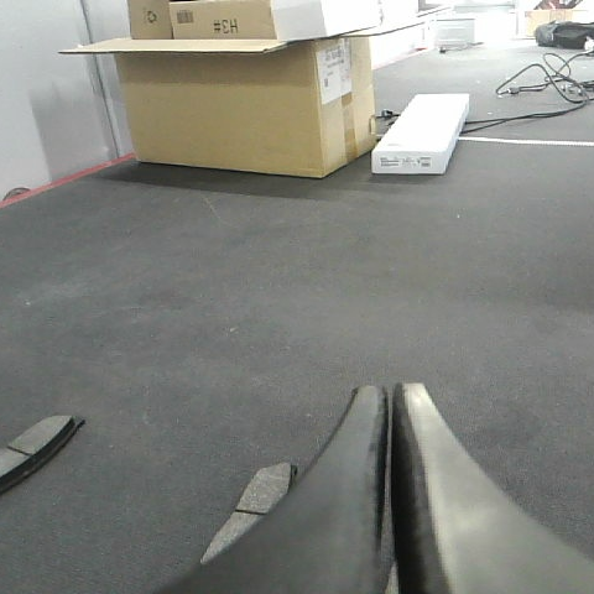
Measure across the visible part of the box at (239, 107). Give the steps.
Actual size ≈ 50.4 cm
Endpoints: (127, 108), (374, 107)
Size in the image = √((374 - 127)² + (108 - 107)²) = 247 px
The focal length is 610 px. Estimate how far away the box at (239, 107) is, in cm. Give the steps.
Distance from the camera = focal length × actual size / size in the image = 610 × 50.4 / 247 = 124.5 cm
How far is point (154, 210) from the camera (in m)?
1.04
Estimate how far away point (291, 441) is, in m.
0.50
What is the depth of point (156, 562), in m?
0.40
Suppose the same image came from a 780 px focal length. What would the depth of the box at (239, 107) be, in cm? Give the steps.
Distance from the camera = focal length × actual size / size in the image = 780 × 50.4 / 247 = 159.2 cm
